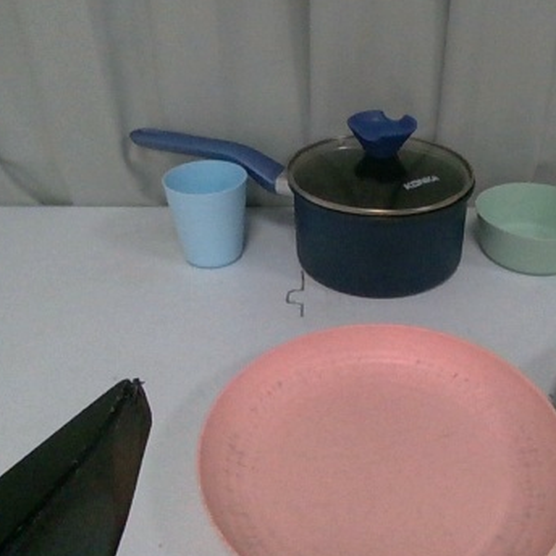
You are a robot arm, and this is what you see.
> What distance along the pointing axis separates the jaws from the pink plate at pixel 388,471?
0.206 m
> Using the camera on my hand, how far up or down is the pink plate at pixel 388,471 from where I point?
down: 0.256 m
